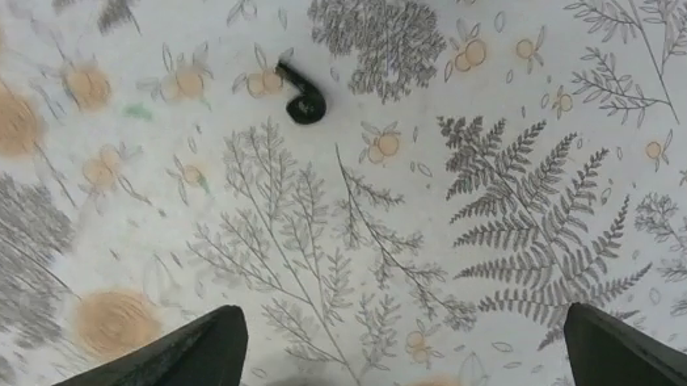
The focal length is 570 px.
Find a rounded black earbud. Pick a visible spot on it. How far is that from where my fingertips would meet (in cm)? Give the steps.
Where the fingertips would meet: pixel (404, 318), depth: about 14.9 cm
Rounded black earbud: pixel (307, 104), depth: about 25.8 cm
Forward = object depth - fingertip depth = 25.8 - 14.9 = 10.9 cm
Right of the fingertips: about -4.5 cm
Down from the fingertips: about -8.4 cm
Distance = sqrt(forward^2 + right^2 + down^2) = sqrt(10.9^2 + (-4.5)^2 + (-8.4)^2) = 14.5 cm
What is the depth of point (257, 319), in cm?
29.2
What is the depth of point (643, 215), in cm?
30.6
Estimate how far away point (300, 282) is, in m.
0.290
